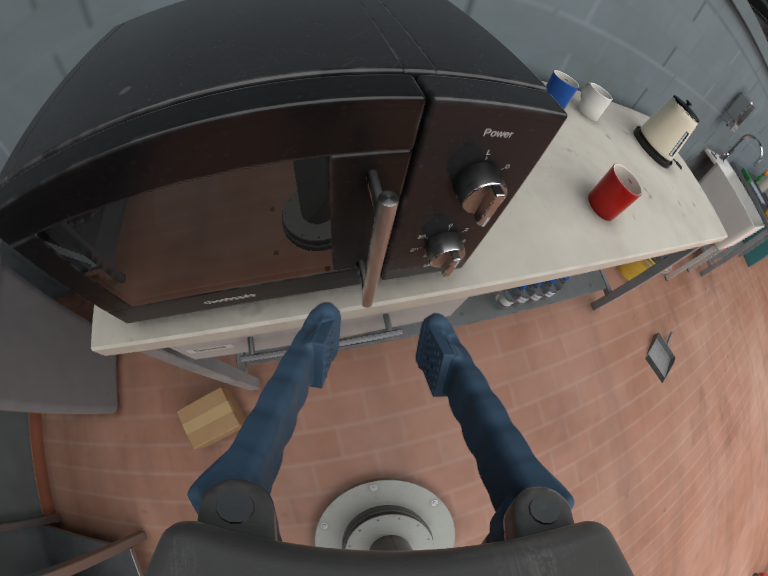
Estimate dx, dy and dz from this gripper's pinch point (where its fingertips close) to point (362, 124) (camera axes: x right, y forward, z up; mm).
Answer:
(-10, -14, 119)

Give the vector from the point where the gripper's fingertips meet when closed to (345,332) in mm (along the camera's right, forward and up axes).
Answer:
(-63, 353, -49)

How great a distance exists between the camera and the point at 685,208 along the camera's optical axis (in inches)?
24.66

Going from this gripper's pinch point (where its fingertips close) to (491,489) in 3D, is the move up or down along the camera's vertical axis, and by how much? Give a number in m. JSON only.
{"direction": "down", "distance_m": 0.041}

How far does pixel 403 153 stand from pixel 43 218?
269 millimetres

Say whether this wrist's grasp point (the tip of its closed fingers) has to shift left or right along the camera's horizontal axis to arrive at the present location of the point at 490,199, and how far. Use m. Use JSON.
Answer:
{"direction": "right", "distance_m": 0.078}

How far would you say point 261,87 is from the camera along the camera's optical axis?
14.1 centimetres

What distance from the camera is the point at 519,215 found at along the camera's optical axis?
0.477 m

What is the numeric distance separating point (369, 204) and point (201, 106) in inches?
5.54

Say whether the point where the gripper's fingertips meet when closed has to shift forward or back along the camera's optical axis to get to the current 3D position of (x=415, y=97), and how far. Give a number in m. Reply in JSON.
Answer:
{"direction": "back", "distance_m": 0.025}

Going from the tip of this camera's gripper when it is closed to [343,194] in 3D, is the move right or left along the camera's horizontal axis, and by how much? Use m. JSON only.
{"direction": "left", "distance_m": 0.026}

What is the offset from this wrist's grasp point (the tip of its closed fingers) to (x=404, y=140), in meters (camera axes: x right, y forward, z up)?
(0.015, 0.004, 0.118)

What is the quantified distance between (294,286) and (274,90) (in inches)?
8.96

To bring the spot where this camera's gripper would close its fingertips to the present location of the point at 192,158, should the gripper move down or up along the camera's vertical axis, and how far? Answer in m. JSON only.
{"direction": "up", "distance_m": 0.101}

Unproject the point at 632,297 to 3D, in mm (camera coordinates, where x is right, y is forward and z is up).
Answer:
(1574, 1544, -60)

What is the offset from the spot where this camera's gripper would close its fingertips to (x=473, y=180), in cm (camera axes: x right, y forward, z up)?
(6.7, 3.4, 10.4)

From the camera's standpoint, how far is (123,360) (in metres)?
1.058

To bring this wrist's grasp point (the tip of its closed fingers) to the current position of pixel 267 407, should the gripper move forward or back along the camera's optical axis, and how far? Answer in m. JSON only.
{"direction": "back", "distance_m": 0.082}

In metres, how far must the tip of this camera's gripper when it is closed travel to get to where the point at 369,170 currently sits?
0.108

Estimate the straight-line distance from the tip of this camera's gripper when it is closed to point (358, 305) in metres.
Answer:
0.210
